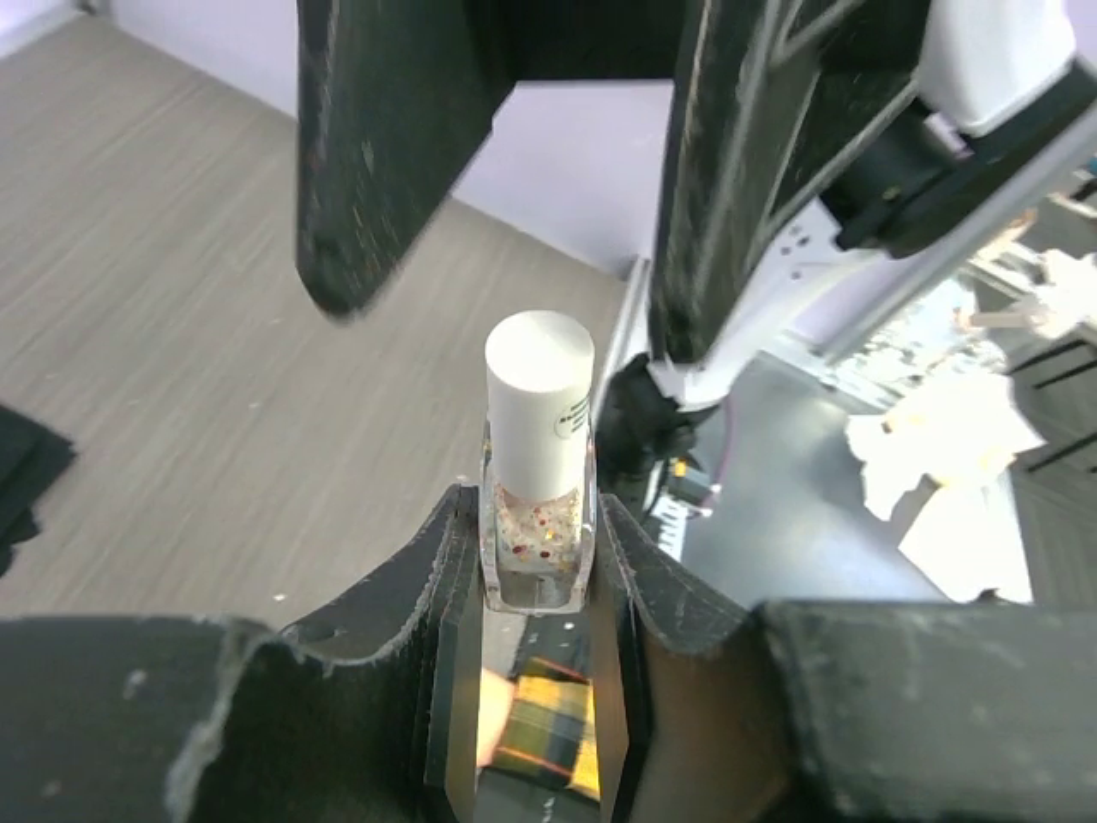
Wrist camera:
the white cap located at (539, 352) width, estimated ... 1.4 cm.
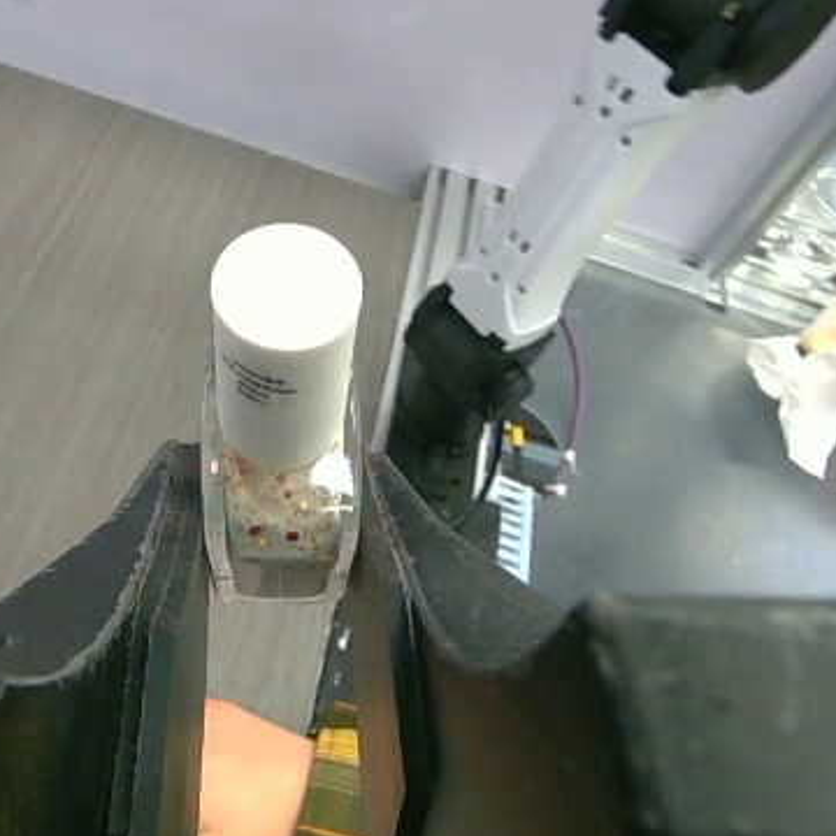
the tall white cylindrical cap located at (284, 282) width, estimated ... 1.4 cm.
